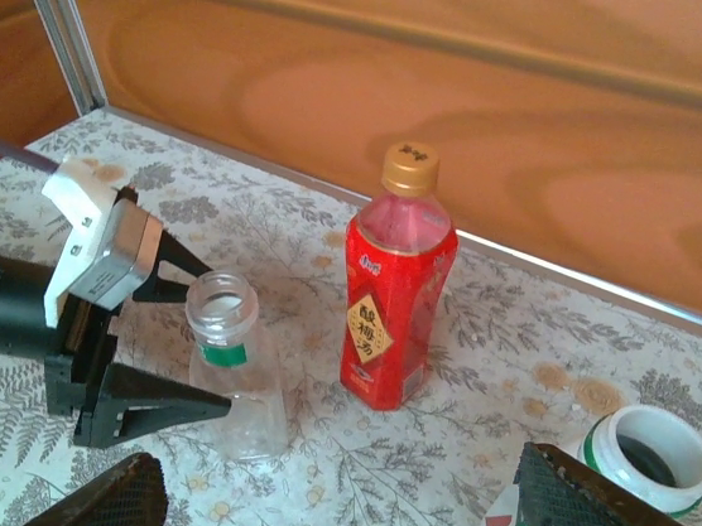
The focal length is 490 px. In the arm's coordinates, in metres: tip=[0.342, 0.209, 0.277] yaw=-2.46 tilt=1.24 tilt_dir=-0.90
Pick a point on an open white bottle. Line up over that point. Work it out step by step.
Open white bottle: at (596, 444)
Spot straight below the gripper: below the picture
Error right in the picture ≈ 0.098 m
Error up in the picture ≈ 0.046 m
Picture right, in the arm's axes = (cos(yaw), sin(yaw)) = (cos(-2.46), sin(-2.46)) = (-0.777, -0.630)
Picture up, in the arm's axes = (-sin(yaw), cos(yaw)) = (0.630, -0.777)
Move = error right × picture right + error up × picture up = 0.098 × (-0.777, -0.630) + 0.046 × (0.630, -0.777) = (-0.047, -0.097) m
Target = tip + move = (0.342, 0.209) + (-0.047, -0.097) = (0.295, 0.112) m
Length of the move = √((-0.047)² + (-0.097)²) = 0.108 m
Lined up before the move (within 0.02 m)? 0.108 ≥ 0.02, so no
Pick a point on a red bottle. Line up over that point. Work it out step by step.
Red bottle: at (397, 303)
Spot straight below the gripper: below the picture
Error right in the picture ≈ 0.039 m
Error up in the picture ≈ 0.169 m
Picture right, in the arm's axes = (cos(yaw), sin(yaw)) = (cos(-2.46), sin(-2.46)) = (-0.777, -0.630)
Picture up, in the arm's axes = (-sin(yaw), cos(yaw)) = (0.630, -0.777)
Move = error right × picture right + error up × picture up = 0.039 × (-0.777, -0.630) + 0.169 × (0.630, -0.777) = (0.076, -0.156) m
Target = tip + move = (0.342, 0.209) + (0.076, -0.156) = (0.418, 0.053) m
Length of the move = √(0.076² + (-0.156)²) = 0.174 m
Lined up before the move (within 0.02 m)? 0.174 ≥ 0.02, so no
